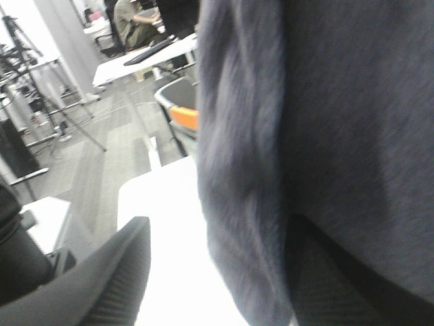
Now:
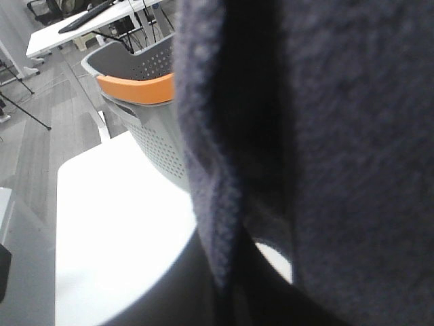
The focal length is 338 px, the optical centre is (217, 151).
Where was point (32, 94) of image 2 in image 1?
[92, 117]
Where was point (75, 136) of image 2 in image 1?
[127, 159]
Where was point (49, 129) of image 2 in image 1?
[105, 151]
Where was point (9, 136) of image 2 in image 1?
[68, 155]
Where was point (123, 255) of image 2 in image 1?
[177, 272]
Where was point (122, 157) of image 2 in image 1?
[179, 181]
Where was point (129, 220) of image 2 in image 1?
[183, 240]
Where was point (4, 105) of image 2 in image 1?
[66, 126]
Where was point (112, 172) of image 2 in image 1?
[169, 194]
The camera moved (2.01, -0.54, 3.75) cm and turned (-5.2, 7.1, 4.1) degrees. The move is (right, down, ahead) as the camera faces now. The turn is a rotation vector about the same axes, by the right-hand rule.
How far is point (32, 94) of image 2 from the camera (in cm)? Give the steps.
Match in image 1: (92, 117)
Lens distortion: small
Corrected for the turn = (92, 117) rotated by (5.2, -7.1, -4.1) degrees = (36, 94)
Shift in x = 36 − 32 = 4 px, too small to triangulate
Depth by eye ≈ 371.2 cm
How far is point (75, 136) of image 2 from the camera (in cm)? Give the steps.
Match in image 1: (127, 159)
Lens distortion: small
Corrected for the turn = (127, 159) rotated by (5.2, -7.1, -4.1) degrees = (80, 136)
Shift in x = 80 − 75 = 5 px, too small to triangulate
Depth by eye ≈ 278.6 cm
